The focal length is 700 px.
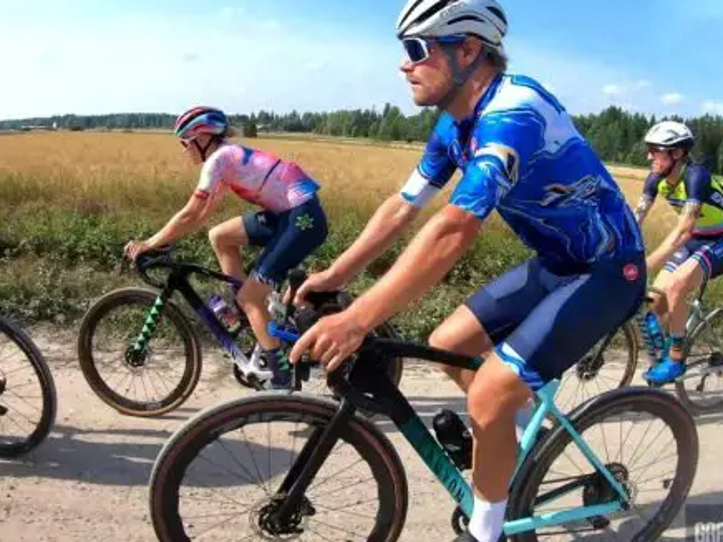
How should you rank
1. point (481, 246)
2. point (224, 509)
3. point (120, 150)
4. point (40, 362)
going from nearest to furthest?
point (224, 509), point (40, 362), point (481, 246), point (120, 150)

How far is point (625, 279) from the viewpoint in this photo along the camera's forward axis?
9.29 ft

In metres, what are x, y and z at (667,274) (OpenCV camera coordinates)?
(2.48, 0.03, 5.80)

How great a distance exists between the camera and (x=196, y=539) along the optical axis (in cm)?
322

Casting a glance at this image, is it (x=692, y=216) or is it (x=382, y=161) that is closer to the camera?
(x=692, y=216)

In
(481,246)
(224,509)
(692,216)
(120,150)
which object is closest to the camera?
(224,509)

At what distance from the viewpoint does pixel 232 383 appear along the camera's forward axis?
18.7ft

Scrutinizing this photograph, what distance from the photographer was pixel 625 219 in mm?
2855

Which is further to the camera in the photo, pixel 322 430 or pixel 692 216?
pixel 692 216

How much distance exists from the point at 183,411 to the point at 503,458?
3106mm

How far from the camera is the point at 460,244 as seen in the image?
2286 millimetres

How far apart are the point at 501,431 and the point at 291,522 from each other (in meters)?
0.89

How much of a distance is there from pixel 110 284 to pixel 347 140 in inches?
2593

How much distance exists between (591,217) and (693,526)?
6.73 ft

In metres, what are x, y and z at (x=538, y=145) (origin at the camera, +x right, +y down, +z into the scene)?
(0.61, -0.43, 2.45)

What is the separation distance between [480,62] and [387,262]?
665cm

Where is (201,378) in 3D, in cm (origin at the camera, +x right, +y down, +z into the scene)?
(-133, 90, 575)

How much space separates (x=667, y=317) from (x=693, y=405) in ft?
2.70

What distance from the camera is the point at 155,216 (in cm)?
1043

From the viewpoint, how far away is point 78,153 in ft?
57.0

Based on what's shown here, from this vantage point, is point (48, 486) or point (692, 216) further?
point (692, 216)

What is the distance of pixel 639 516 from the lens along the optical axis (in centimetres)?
342

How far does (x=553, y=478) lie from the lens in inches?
127
